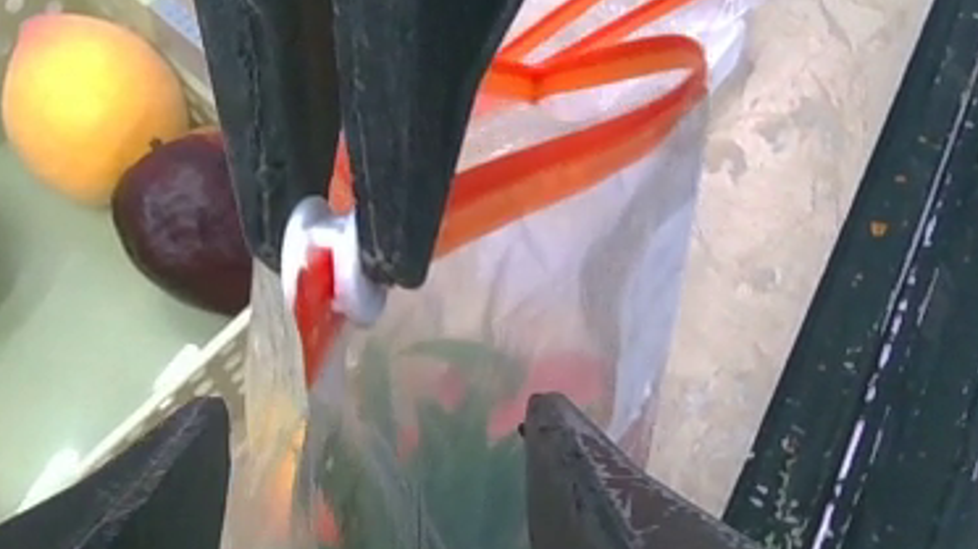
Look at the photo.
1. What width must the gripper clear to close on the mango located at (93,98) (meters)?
0.073 m
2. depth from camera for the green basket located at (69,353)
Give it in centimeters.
44.7 cm
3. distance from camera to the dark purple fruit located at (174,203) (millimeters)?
406 mm
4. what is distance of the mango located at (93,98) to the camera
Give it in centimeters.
42.3 cm
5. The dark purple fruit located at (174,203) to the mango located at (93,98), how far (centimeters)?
6.1 cm
